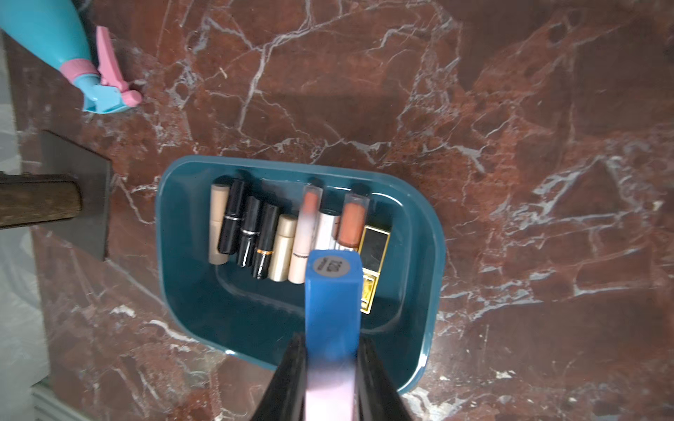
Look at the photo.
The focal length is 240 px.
depth of the square lipstick at 332,302 = 0.08 m
point 540,312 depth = 0.20 m
proximity winner point 349,315 vs point 490,346 = Point 349,315
